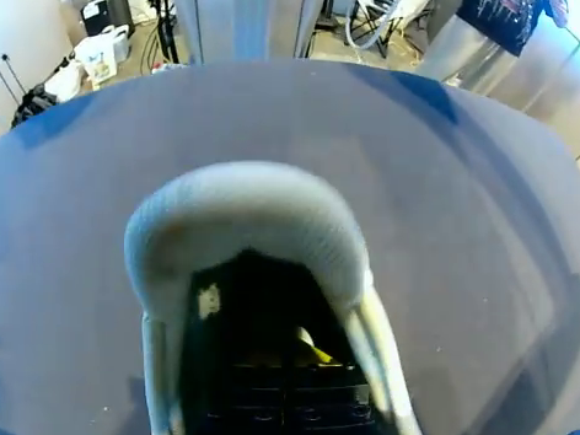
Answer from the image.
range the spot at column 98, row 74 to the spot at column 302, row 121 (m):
1.997
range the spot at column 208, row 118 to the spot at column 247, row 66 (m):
0.088
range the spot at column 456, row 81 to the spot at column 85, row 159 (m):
1.606
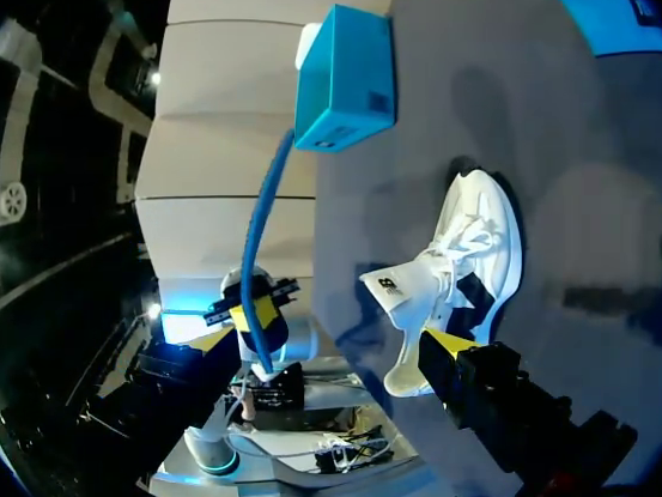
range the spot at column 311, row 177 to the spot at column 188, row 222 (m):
0.959
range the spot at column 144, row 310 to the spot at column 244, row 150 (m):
5.974
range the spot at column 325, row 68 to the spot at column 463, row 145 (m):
0.606
